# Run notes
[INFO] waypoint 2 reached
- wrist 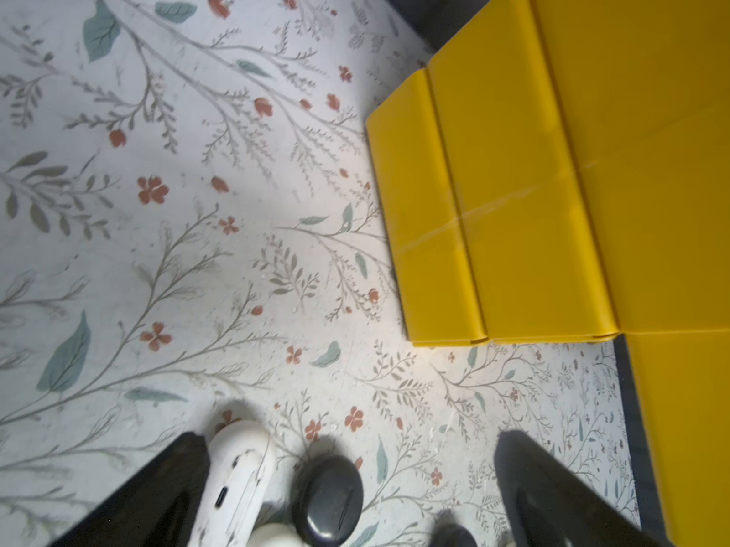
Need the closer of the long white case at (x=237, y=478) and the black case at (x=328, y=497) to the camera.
the long white case
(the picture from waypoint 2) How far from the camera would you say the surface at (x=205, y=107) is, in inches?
around 8.0 in
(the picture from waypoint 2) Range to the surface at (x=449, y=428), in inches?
around 11.6 in
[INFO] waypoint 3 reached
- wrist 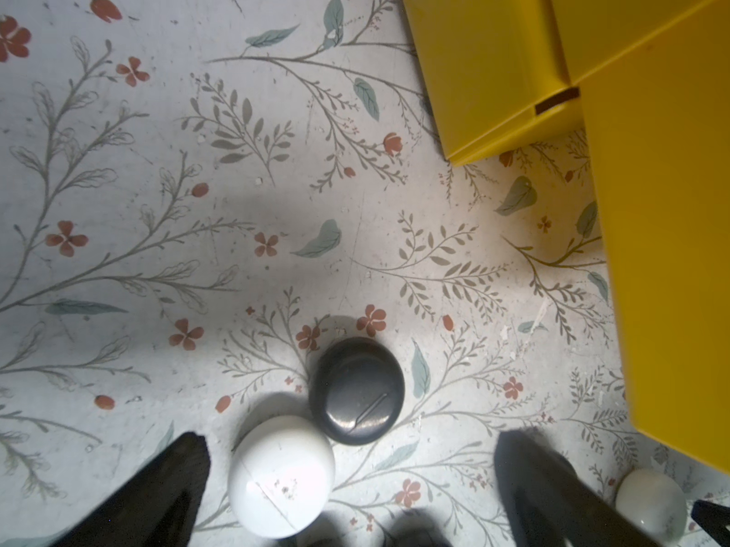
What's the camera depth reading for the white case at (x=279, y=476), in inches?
around 5.3 in
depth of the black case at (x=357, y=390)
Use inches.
around 5.7 in
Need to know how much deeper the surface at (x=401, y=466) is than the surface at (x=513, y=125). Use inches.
around 1.8 in
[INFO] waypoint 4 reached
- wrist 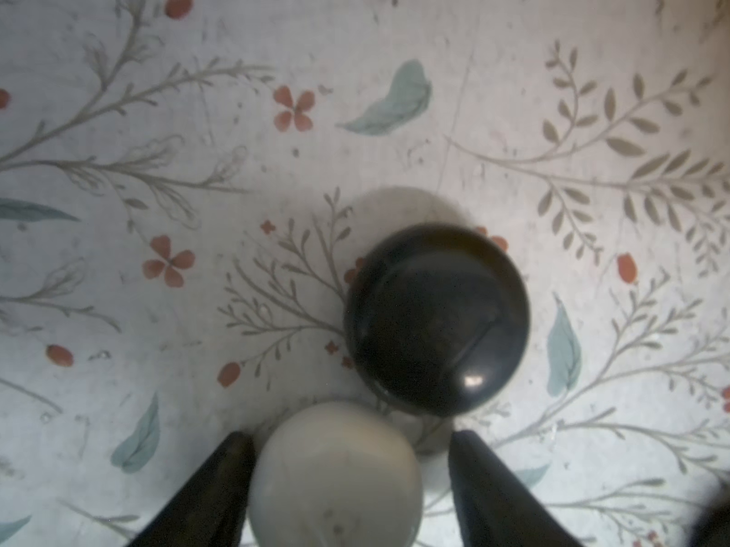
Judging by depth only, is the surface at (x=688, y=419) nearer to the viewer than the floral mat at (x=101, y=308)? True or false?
false
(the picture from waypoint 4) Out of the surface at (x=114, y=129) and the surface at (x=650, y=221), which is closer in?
the surface at (x=114, y=129)
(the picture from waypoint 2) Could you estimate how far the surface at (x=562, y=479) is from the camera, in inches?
around 2.9 in
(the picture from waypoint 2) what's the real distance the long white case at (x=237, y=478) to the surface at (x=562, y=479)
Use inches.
around 5.8 in
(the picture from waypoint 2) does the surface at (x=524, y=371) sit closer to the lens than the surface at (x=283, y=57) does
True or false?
false
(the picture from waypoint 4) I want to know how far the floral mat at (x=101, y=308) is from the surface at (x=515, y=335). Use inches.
around 4.5 in
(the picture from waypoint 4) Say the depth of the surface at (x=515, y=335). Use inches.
around 3.1 in
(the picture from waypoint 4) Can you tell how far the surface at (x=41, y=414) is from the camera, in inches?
around 3.4 in
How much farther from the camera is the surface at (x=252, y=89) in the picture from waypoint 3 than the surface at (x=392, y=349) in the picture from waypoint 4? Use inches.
2.9 in
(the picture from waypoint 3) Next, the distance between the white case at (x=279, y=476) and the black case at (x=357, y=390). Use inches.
around 1.9 in
